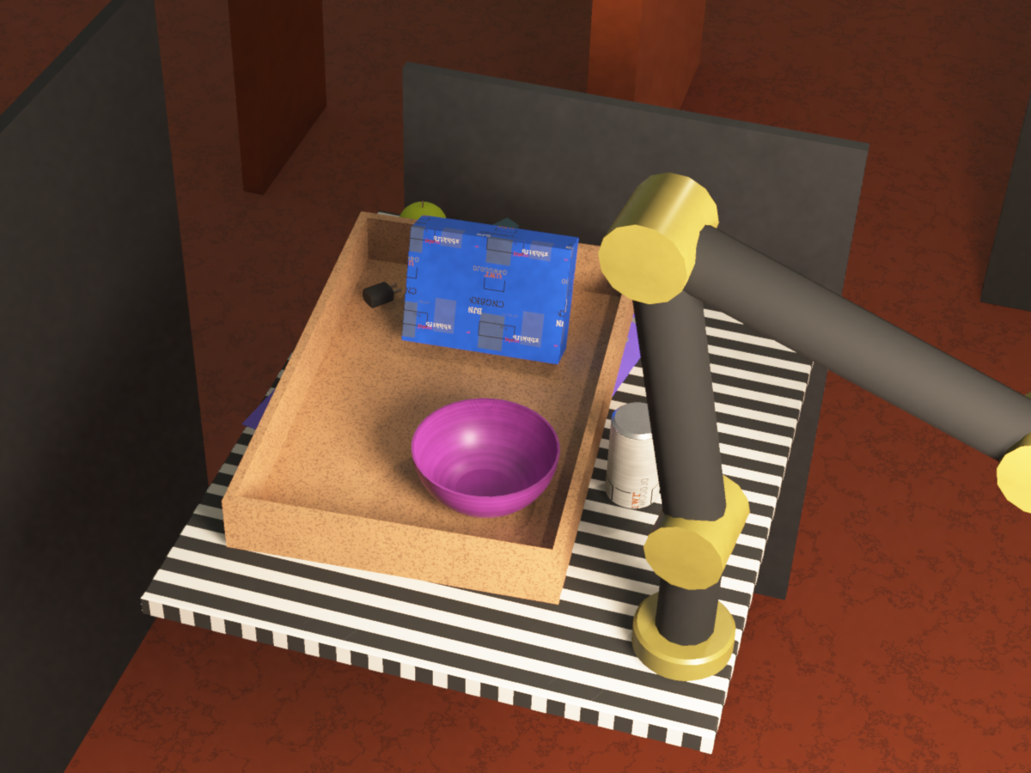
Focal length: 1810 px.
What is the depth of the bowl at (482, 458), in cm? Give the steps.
Physical size: about 17.6 cm
Opposite edges: (412, 458), (558, 458)
Size in the image = 558 - 412 = 146 px
Depth = focal length * physical size / size in the image = 1810 * 17.6 / 146 = 218.2 cm
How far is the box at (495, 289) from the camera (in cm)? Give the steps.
Physical size: about 22.0 cm
Opposite edges: (406, 277), (571, 301)
Size in the image = sqrt((571 - 406)^2 + (301 - 277)^2) = 167 px
Depth = focal length * physical size / size in the image = 1810 * 22.0 / 167 = 238.4 cm
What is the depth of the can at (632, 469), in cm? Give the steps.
Physical size: about 13.2 cm
Opposite edges: (632, 403), (632, 508)
Size in the image = 508 - 403 = 105 px
Depth = focal length * physical size / size in the image = 1810 * 13.2 / 105 = 227.5 cm
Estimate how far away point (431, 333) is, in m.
2.393
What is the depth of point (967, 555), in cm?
324.1
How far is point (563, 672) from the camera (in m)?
2.008
